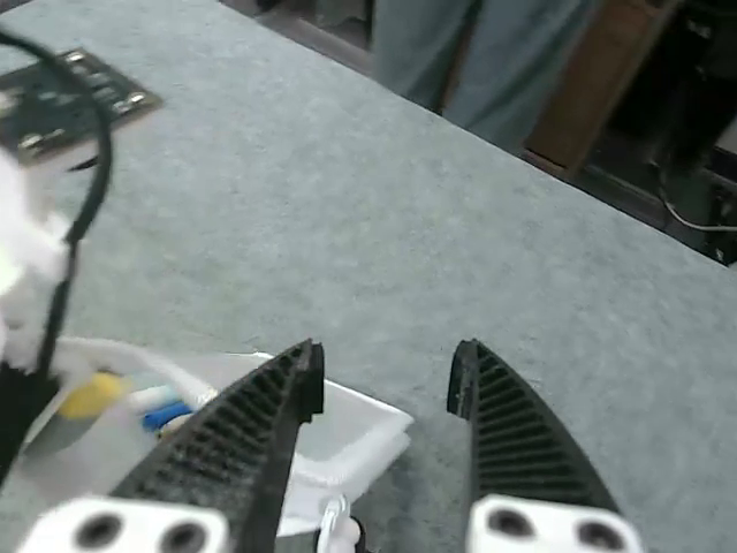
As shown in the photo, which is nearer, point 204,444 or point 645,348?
point 204,444

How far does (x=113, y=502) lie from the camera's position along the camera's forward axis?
76 millimetres

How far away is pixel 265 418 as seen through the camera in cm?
10.2

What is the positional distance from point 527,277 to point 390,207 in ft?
0.415

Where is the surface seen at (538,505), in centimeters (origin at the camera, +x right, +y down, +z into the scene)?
(2.6, 3.4, 7.7)

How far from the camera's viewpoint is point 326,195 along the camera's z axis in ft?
1.474

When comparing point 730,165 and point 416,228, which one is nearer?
point 416,228

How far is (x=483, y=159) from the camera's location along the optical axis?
0.487m

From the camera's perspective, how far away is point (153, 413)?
0.256 metres

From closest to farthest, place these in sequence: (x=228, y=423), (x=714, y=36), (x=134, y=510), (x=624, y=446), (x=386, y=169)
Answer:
(x=134, y=510)
(x=228, y=423)
(x=624, y=446)
(x=386, y=169)
(x=714, y=36)

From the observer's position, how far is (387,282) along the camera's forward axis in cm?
40.8

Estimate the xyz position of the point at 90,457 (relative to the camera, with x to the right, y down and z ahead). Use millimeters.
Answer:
(-124, 85, 239)

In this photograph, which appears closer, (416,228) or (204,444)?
(204,444)

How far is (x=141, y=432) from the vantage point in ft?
0.824

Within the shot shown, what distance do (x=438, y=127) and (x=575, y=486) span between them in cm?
45.7

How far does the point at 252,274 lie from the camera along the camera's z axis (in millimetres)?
401

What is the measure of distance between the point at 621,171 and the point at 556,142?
10.97 inches

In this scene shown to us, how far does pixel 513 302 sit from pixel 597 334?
66 mm

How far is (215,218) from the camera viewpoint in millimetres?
427

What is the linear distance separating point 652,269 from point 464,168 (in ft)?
0.585

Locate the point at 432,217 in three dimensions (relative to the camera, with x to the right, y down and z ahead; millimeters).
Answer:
(61, -47, 446)

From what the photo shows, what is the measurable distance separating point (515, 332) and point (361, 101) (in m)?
0.271

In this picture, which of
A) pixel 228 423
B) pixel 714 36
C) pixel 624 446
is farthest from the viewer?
pixel 714 36
